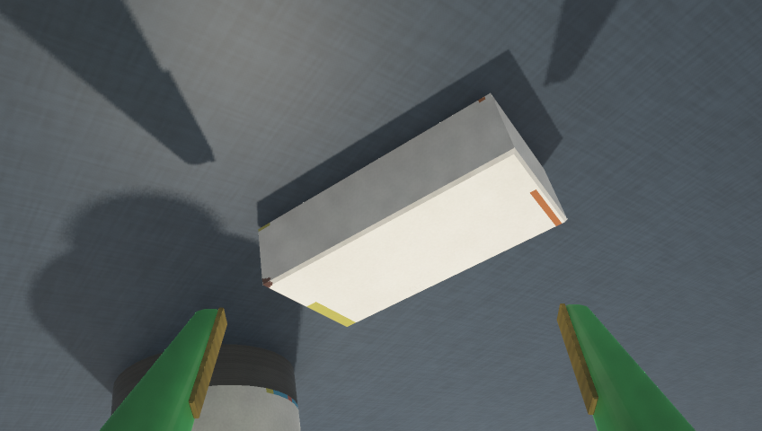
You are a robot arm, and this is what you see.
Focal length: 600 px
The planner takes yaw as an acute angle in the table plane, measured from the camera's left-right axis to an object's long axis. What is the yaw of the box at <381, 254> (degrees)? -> 33 degrees.
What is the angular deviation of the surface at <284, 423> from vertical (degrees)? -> 0 degrees.
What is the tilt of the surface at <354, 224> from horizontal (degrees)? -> 90 degrees.
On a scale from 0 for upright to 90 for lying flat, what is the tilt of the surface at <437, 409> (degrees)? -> 90 degrees.
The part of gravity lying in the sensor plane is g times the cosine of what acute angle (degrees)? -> 36 degrees.
